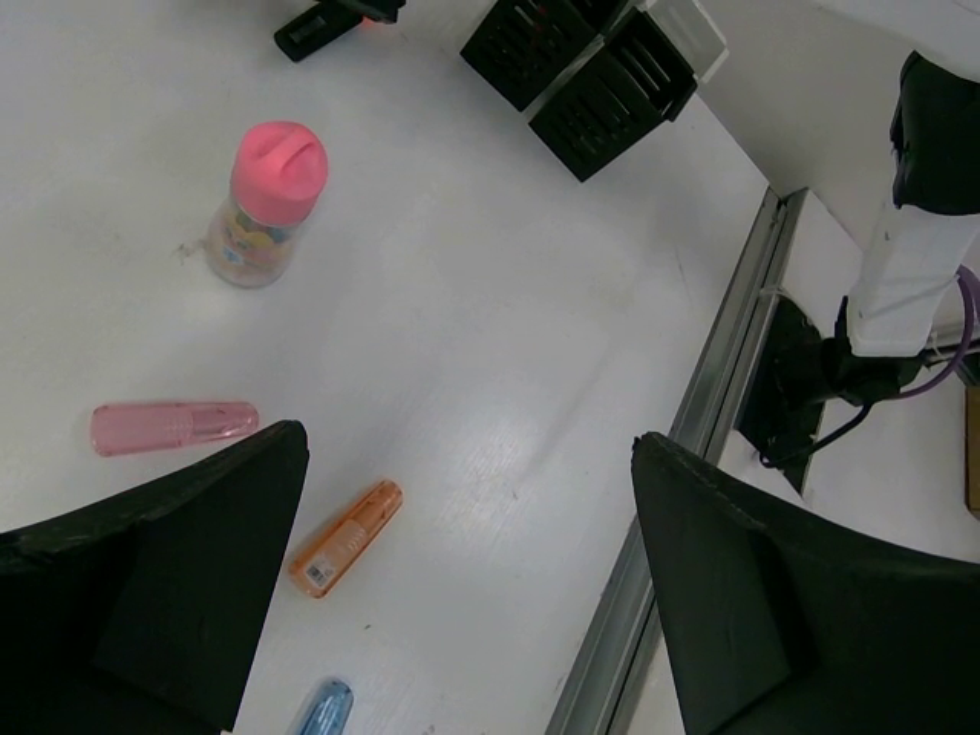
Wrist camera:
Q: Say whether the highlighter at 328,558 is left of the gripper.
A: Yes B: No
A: A
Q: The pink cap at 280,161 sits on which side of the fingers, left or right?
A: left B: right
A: A
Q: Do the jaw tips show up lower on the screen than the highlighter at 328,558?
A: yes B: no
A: B
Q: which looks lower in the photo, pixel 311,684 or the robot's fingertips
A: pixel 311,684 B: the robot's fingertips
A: A
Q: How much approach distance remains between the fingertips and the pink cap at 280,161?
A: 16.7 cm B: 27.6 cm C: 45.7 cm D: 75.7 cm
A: A
